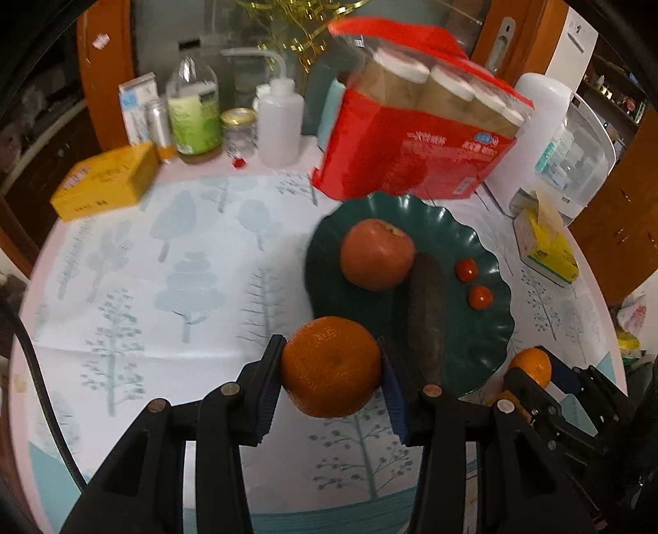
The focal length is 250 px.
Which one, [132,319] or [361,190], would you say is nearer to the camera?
[132,319]

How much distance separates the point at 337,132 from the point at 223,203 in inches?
6.36

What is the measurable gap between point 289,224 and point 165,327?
174 mm

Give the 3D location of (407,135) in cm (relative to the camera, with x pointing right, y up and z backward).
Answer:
(8.2, 14.8, -22.1)

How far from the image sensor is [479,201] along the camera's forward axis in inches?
15.28

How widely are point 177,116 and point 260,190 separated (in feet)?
0.56

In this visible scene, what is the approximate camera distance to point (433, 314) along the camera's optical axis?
0.17 meters

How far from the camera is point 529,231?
0.31m

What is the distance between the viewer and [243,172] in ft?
1.06

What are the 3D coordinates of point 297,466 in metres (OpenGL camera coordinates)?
(-0.023, -0.147, -0.157)

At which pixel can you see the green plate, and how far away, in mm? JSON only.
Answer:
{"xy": [485, 328], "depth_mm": 238}

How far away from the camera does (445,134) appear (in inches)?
8.91

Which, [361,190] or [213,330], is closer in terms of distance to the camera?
[213,330]

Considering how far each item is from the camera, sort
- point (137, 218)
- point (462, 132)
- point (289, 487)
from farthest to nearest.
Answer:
point (137, 218)
point (462, 132)
point (289, 487)

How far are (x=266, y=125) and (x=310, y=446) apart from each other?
1.177 feet

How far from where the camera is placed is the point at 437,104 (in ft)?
0.65

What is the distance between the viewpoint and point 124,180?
0.757 feet

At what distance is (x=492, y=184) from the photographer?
38.7cm

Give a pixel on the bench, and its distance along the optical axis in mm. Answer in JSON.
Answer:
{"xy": [164, 287], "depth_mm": 216}
